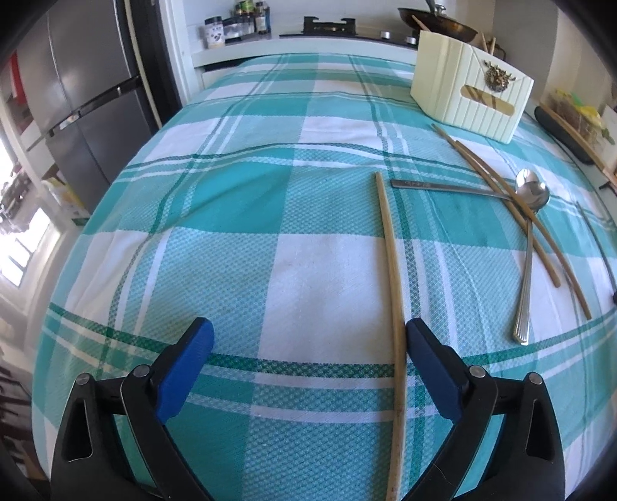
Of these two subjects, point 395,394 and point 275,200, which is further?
point 275,200

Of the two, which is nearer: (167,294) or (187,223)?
(167,294)

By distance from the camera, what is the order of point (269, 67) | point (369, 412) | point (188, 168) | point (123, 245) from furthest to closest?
point (269, 67) → point (188, 168) → point (123, 245) → point (369, 412)

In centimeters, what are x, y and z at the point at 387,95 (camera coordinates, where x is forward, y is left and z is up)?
(29.5, -12.1, 23.7)

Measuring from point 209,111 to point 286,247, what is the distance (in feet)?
0.841

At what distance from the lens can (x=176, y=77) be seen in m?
0.465

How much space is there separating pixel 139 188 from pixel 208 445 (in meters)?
0.212

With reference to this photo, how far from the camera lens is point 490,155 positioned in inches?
8.45

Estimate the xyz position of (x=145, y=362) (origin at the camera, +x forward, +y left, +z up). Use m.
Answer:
(0.096, 0.088, -0.060)

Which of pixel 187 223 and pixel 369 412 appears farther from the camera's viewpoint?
pixel 187 223

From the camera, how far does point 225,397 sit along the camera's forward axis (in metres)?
0.091

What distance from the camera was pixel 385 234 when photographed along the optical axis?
0.143 m

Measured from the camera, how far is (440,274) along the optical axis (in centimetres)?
12.6

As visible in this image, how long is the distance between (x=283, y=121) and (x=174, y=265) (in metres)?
0.187

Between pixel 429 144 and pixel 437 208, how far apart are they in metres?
0.101

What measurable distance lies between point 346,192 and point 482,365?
14.2 centimetres

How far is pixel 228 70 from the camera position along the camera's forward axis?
521 mm

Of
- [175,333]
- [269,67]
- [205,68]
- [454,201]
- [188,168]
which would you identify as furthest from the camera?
[205,68]

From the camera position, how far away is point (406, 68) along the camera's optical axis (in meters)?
0.438

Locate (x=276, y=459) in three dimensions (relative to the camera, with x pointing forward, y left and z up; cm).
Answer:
(7.4, 1.4, -9.2)

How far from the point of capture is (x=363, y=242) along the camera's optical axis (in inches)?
5.49

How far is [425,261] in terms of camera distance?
0.432 ft
